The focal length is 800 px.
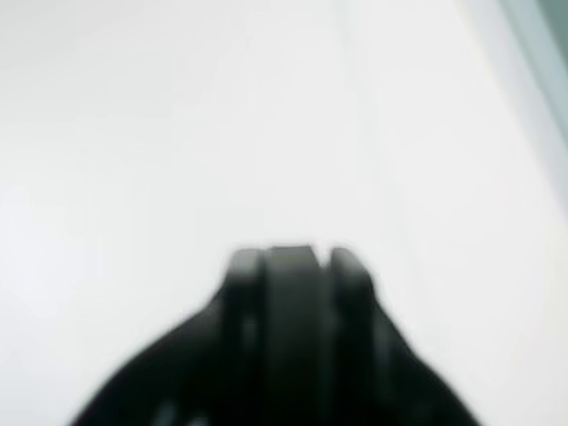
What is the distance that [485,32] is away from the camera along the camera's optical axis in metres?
0.56

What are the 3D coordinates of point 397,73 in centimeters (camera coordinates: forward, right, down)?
(45.3, 6.2, -7.4)

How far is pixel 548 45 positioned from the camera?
65.3cm

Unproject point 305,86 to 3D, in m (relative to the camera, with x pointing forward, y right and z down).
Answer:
(0.383, 0.010, -0.057)

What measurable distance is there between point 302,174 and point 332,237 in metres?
0.03

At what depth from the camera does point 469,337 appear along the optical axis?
0.44m

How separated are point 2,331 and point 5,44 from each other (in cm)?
9.3

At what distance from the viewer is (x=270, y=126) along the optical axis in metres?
0.36

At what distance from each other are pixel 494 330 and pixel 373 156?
13.6 cm

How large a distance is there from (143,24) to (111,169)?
64mm

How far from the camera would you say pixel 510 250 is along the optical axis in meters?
0.51

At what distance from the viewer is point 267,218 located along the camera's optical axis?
33.8 cm

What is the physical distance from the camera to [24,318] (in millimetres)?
240

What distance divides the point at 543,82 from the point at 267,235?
0.37 metres

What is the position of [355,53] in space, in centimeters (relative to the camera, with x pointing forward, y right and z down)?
(42.6, 3.6, -8.0)

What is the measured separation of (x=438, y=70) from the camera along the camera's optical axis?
0.49m

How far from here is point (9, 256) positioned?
24.2cm

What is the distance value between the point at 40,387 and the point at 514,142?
0.41m
